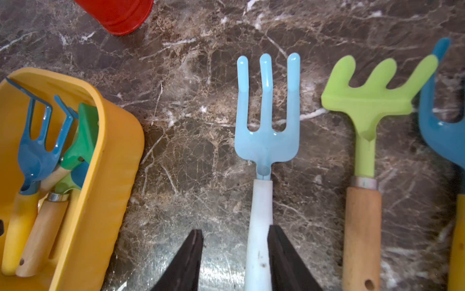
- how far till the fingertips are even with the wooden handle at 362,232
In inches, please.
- about 0.9 in
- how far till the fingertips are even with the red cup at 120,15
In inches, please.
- about 7.8 in
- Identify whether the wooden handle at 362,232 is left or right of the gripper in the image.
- right
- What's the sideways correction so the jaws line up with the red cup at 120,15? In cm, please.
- 15.1 cm to the left
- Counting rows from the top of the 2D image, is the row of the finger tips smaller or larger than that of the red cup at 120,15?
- larger
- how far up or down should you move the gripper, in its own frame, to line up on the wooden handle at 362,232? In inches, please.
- 1.0 in down
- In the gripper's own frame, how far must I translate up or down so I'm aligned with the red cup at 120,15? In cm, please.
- 13.5 cm up
